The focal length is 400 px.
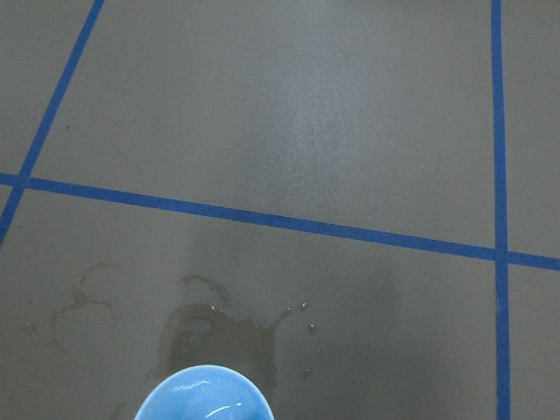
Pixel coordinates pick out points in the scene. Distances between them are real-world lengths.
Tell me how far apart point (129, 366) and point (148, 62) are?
268 mm

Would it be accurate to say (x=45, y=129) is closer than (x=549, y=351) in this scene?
No

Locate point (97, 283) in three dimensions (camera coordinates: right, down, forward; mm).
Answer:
(-144, 60, 318)

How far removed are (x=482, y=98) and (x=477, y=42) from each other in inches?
2.49

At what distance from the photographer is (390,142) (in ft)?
1.18

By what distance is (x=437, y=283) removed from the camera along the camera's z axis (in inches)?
12.65

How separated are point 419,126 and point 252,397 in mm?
265

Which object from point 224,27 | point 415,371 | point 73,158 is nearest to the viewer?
point 415,371

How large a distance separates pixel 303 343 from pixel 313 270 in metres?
0.06

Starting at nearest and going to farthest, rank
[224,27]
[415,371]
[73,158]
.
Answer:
[415,371]
[73,158]
[224,27]

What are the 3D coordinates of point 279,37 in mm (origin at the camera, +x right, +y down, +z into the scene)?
(-1, -166, 391)

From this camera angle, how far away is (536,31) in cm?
39.6

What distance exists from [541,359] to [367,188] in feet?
0.60

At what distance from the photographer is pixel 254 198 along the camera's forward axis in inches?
13.43

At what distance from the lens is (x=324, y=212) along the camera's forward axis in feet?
1.11

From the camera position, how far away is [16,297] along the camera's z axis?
314 millimetres

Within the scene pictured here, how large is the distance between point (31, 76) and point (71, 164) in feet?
0.34

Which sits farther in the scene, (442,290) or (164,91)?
(164,91)

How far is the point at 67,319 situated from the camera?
30.9 centimetres

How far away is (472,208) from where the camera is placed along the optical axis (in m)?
0.34

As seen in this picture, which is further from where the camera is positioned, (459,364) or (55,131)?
(55,131)

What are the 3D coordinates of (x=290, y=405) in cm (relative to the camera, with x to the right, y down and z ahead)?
(0.7, 14.3, 29.3)

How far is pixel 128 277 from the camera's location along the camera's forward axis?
12.58 inches
